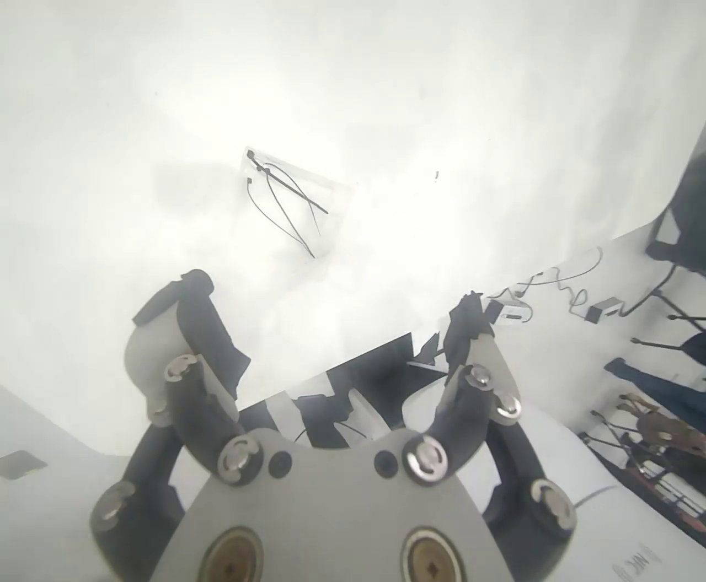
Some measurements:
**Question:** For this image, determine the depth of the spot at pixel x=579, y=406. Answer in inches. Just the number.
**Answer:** 107

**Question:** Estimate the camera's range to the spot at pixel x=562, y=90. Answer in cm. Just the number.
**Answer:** 30

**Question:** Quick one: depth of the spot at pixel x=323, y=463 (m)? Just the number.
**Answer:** 0.06

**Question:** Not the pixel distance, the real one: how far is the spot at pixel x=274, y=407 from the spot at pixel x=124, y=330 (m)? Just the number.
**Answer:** 0.80

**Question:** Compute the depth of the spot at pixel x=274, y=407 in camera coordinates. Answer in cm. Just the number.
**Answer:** 93

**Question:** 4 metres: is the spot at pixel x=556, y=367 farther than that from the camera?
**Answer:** nope

